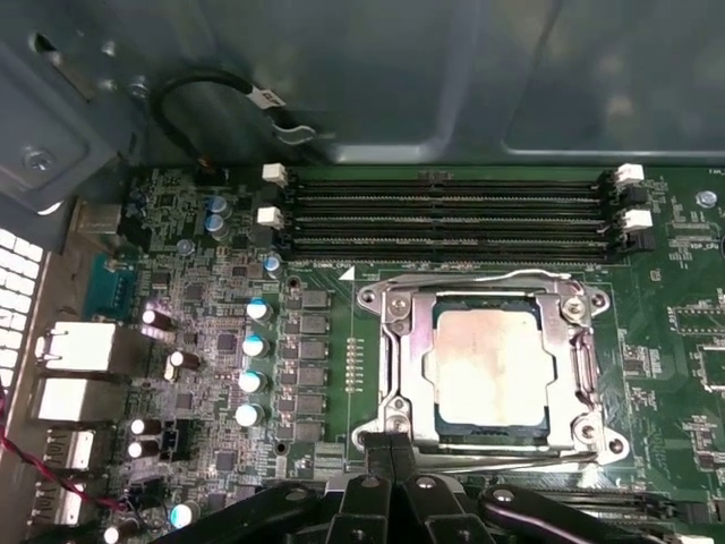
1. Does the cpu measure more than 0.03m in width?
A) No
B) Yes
B
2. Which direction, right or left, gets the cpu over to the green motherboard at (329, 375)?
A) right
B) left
B
